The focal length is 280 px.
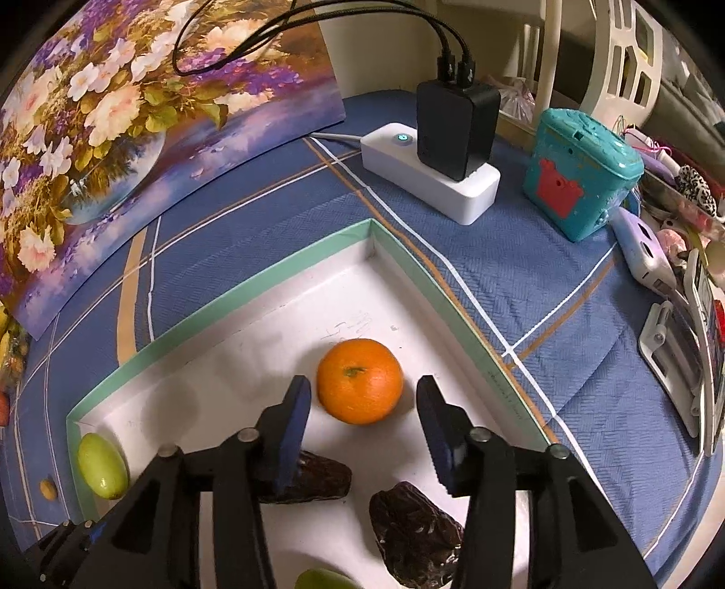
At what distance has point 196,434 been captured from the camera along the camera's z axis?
13.3 centimetres

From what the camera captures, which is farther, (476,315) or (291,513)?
(476,315)

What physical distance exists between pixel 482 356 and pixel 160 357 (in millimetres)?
183

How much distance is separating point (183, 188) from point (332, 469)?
31.0cm

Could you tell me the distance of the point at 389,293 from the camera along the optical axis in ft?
0.522

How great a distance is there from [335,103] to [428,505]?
0.363 metres

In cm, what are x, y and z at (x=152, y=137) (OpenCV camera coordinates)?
(-21.8, -18.2, 18.6)

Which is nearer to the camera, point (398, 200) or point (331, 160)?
point (398, 200)

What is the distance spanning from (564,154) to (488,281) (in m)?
0.112

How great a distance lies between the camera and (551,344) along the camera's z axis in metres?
0.136

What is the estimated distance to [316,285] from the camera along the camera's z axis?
6.54 inches

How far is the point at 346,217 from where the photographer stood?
0.198m

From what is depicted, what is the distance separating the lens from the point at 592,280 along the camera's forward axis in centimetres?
15.0

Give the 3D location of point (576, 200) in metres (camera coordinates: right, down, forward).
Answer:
(0.154, -0.080, 0.144)

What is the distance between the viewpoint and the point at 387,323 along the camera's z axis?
15.1 cm

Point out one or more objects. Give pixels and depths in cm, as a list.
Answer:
- teal box (580, 177): 12.9 cm
- orange (360, 381): 10.8 cm
- black charger (456, 128): 13.2 cm

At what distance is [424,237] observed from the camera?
0.600 feet

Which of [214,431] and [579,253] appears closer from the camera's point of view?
[214,431]
